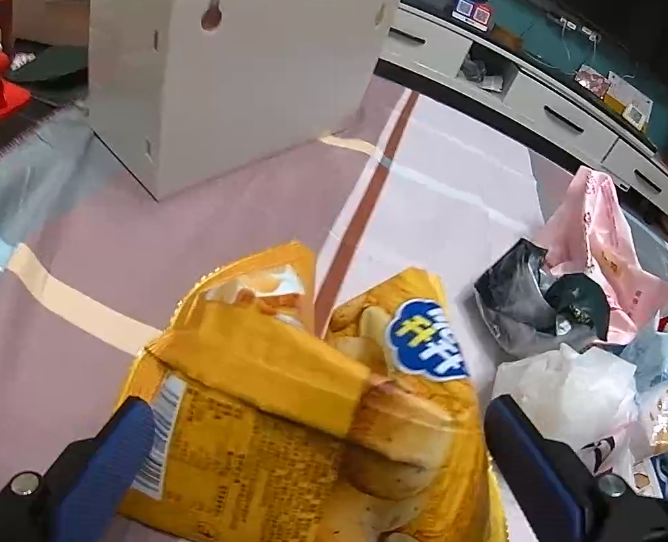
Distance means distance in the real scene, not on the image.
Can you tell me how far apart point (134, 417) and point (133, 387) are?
0.055ft

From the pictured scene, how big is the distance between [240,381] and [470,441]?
63 millimetres

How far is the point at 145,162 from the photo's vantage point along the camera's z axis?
0.194 metres

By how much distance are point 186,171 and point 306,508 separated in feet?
0.578

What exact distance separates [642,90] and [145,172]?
2404 millimetres

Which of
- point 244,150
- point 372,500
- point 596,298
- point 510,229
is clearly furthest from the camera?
point 510,229

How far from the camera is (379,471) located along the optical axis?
0.314 ft

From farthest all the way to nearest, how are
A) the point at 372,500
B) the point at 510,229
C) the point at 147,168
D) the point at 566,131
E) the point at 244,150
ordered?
the point at 566,131 → the point at 510,229 → the point at 244,150 → the point at 147,168 → the point at 372,500

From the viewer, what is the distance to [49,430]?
113 mm

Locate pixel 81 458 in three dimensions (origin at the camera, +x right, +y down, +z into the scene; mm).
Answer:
(-55, 41, 69)

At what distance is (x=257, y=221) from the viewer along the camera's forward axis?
0.216 meters

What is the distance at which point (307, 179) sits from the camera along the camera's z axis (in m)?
0.255

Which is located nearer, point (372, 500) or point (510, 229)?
point (372, 500)

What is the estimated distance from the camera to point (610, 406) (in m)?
0.126

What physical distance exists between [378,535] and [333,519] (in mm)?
14

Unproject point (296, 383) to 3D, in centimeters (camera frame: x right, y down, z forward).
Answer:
(-1.0, 2.9, 10.1)

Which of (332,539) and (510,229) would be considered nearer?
(332,539)

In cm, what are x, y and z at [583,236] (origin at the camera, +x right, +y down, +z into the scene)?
(15.7, -2.3, 22.0)

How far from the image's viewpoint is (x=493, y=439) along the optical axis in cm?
10.0

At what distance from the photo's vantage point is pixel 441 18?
1.408 m

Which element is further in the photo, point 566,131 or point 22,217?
point 566,131

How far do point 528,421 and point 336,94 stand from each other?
0.811 ft

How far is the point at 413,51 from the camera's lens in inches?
60.40
